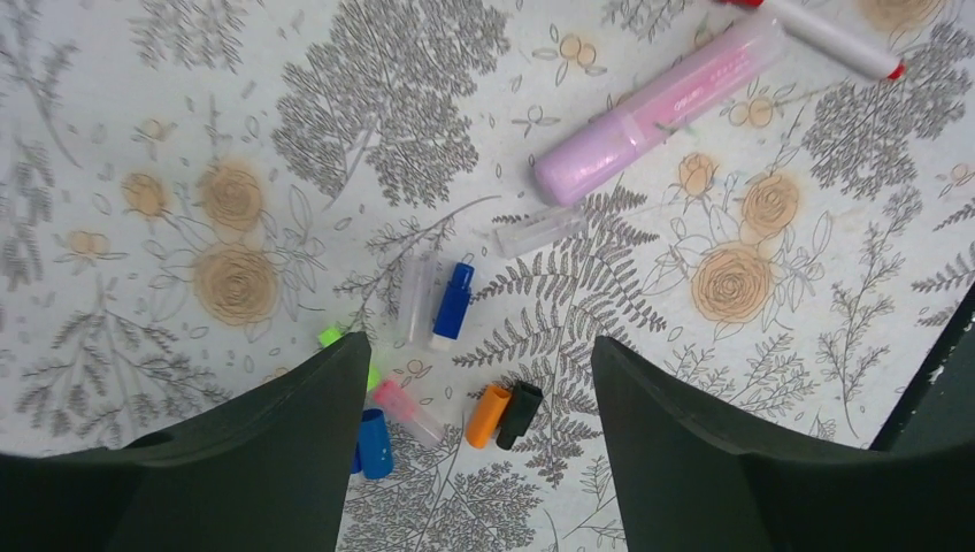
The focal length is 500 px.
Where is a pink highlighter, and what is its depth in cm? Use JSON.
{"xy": [604, 148], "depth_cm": 20.6}
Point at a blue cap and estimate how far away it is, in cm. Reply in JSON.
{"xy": [374, 447], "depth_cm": 23.8}
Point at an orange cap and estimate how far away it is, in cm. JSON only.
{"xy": [492, 405], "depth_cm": 23.9}
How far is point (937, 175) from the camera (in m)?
0.23
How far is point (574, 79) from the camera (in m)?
0.22
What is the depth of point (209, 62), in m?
0.21
